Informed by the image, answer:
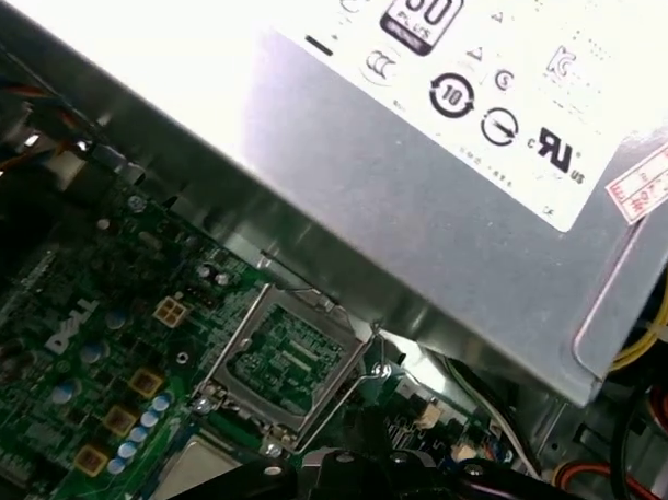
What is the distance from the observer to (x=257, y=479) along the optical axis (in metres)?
0.090

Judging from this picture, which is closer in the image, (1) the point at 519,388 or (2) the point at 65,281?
(2) the point at 65,281

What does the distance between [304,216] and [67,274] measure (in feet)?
0.557

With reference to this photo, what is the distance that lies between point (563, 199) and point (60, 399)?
0.662ft

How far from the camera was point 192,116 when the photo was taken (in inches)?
2.26

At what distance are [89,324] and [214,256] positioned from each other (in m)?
0.060

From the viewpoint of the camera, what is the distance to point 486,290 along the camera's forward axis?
6.0 centimetres

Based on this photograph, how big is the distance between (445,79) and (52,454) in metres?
0.209

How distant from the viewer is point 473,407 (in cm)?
20.8

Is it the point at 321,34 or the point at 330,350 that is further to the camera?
the point at 330,350

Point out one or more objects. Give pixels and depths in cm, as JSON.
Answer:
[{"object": "open socket", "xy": [279, 359], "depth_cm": 19.4}]

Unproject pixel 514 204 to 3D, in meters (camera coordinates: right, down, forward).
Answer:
(0.026, -0.007, 0.062)

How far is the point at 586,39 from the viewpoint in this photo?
6.5 cm

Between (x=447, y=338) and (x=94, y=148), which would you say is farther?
(x=94, y=148)

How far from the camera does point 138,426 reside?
0.586ft

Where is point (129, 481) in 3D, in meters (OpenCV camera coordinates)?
(-0.086, 0.098, 0.182)

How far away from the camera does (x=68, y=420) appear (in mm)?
181

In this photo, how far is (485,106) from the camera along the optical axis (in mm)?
62
